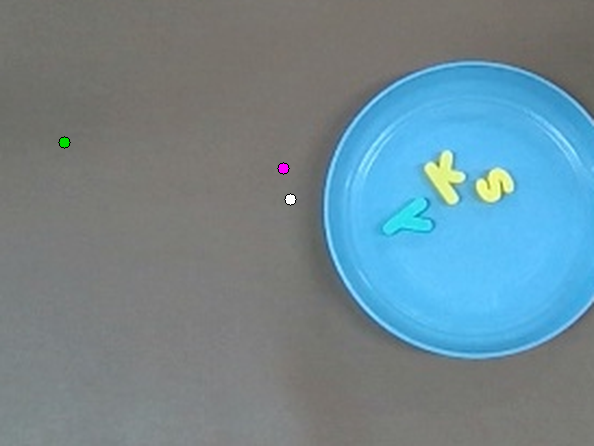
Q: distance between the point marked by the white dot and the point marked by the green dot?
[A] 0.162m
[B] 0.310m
A
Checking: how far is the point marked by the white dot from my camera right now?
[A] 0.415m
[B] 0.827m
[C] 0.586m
C
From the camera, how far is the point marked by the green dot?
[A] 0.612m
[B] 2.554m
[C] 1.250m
A
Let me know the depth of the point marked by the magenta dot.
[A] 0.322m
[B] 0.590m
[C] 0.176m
B
